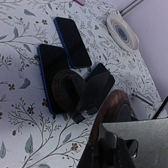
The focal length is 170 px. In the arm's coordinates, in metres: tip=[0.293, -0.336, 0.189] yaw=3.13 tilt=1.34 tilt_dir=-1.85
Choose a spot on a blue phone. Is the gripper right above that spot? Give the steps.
Blue phone: at (72, 41)
Spot straight below the gripper: (10, 159)
Gap right in the image ≈ 0.057 m
Gap up in the image ≈ 0.292 m
Image right, in the arm's axes = (cos(yaw), sin(yaw)) = (cos(3.13), sin(3.13)) = (-1.000, 0.012)
Image up, in the arm's axes = (-sin(yaw), cos(yaw)) = (-0.012, -1.000)
Move = gap right × image right + gap up × image up = 0.057 × (-1.000, 0.012) + 0.292 × (-0.012, -1.000) = (-0.061, -0.291) m
Goal = tip + move = (0.293, -0.336) + (-0.061, -0.291) = (0.232, -0.627) m
Length of the move = √((-0.061)² + (-0.291)²) = 0.297 m
Lined up (within 0.02 m)? 0.297 ≥ 0.02, so no
